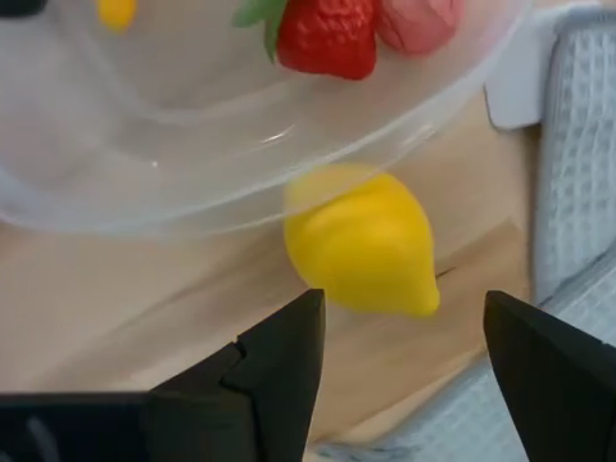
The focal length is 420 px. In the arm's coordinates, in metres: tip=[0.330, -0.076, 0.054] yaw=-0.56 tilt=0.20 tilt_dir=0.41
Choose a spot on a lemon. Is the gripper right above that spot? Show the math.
Lemon: pixel (362, 244)
Spot straight below the gripper: (395, 285)
Offset right in the image ≈ -0.011 m
Offset up in the image ≈ 0.013 m
Image right, in the arm's axes = (cos(yaw), sin(yaw)) = (cos(-0.56), sin(-0.56)) = (0.847, -0.531)
Image up, in the arm's axes = (-sin(yaw), cos(yaw)) = (0.531, 0.847)
Move = offset right * image right + offset up * image up = -0.011 * (0.847, -0.531) + 0.013 * (0.531, 0.847) = (-0.002, 0.017) m
Target = tip + move = (0.330, -0.076) + (-0.002, 0.017) = (0.328, -0.059) m
Length of the move = sqrt((-0.002)^2 + 0.017^2) = 0.017 m
Lined up (within 0.02 m)? 0.017 < 0.02, so yes
